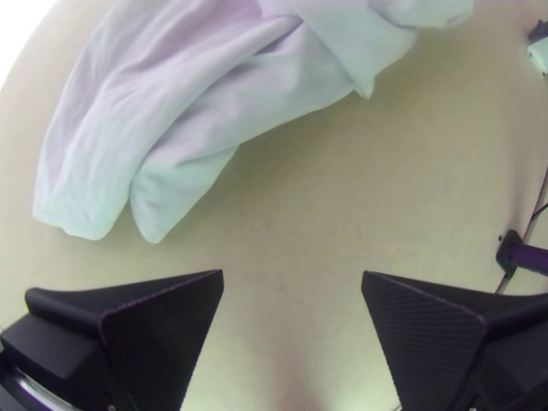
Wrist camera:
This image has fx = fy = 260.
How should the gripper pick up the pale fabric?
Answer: Pinch a raised fold gently.
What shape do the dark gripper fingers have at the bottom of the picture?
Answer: They look like wedges that taper to a narrower edge.
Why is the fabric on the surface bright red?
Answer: The fabric isn't bright red; it is a pale whitish color with lavender and bluish tints.
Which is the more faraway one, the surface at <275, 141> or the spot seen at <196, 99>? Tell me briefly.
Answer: The surface at <275, 141>, it's more distant.
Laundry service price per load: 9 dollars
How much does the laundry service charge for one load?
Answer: The laundry service charges 9 dollars per load.
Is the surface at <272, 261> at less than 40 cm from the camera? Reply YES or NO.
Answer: YES
